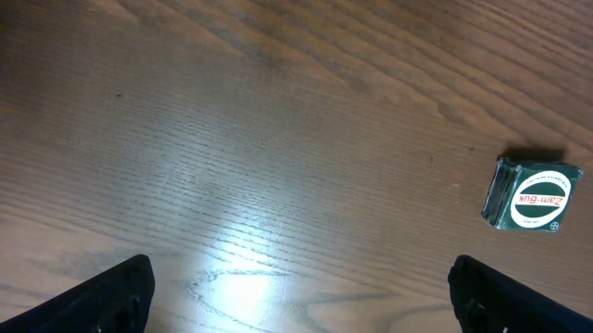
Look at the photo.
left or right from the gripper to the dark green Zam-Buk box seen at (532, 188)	Right
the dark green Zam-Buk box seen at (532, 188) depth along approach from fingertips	15 cm
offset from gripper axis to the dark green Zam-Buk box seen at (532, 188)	Right 20 cm / down 6 cm
